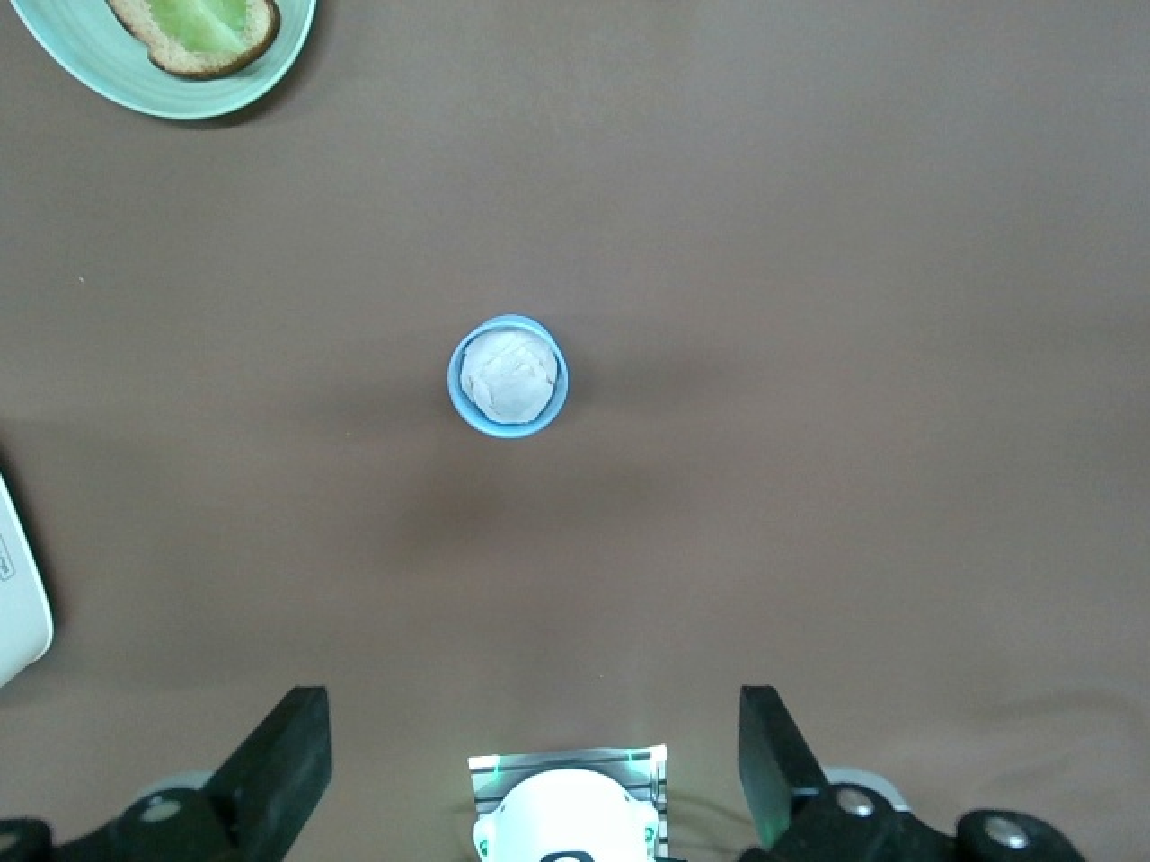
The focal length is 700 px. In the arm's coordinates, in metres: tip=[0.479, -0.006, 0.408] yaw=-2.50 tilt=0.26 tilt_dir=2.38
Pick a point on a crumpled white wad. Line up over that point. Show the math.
Crumpled white wad: at (507, 379)
Where the gripper would land: (541, 359)
Offset right in the image ≈ -0.025 m
Offset up in the image ≈ -0.015 m
Image right, in the arm's axes = (cos(yaw), sin(yaw)) = (cos(-2.50), sin(-2.50)) = (-0.801, -0.598)
Image up, in the arm's axes = (-sin(yaw), cos(yaw)) = (0.598, -0.801)
Move = offset right * image right + offset up * image up = -0.025 * (-0.801, -0.598) + (-0.015) * (0.598, -0.801) = (0.011, 0.027) m
Target = tip + move = (0.479, -0.006) + (0.011, 0.027) = (0.490, 0.021) m
Distance to move = sqrt(0.011^2 + 0.027^2) = 0.029 m
Lined up to begin with (within 0.02 m)? 0.029 >= 0.02, so no
